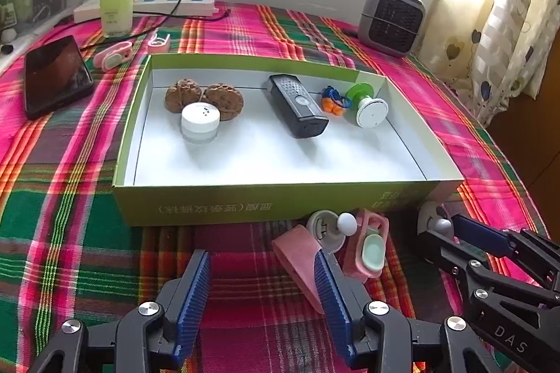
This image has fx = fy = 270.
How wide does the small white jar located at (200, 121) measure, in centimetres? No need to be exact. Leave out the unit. 3
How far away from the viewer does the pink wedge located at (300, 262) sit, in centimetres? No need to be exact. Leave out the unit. 13
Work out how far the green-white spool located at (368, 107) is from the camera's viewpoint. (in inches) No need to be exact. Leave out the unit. 9
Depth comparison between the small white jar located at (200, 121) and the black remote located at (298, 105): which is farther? black remote
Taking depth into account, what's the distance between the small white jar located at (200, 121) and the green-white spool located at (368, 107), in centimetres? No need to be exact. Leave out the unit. 14
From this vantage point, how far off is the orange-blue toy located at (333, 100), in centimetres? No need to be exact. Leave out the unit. 23
